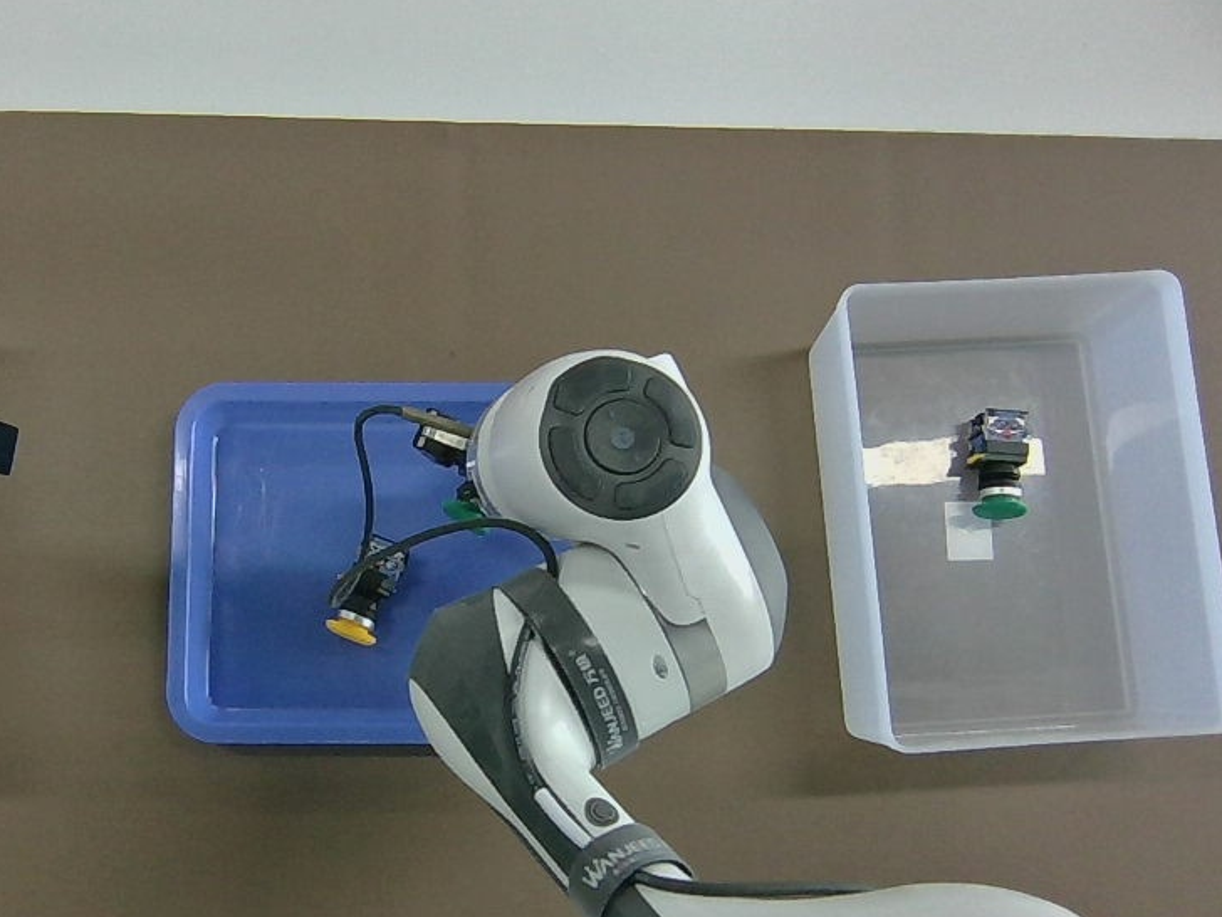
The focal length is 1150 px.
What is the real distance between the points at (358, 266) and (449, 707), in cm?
49.9
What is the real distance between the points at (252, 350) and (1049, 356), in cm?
62.3
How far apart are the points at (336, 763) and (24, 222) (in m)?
0.495
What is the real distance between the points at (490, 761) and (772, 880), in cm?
43.2
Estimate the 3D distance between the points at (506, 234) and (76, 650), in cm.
46.7
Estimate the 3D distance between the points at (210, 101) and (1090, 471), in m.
0.756
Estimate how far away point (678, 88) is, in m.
0.939
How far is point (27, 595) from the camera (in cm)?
87.3
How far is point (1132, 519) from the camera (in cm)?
87.8
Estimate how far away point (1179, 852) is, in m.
0.857
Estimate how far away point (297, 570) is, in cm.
88.1
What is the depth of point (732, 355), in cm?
90.2
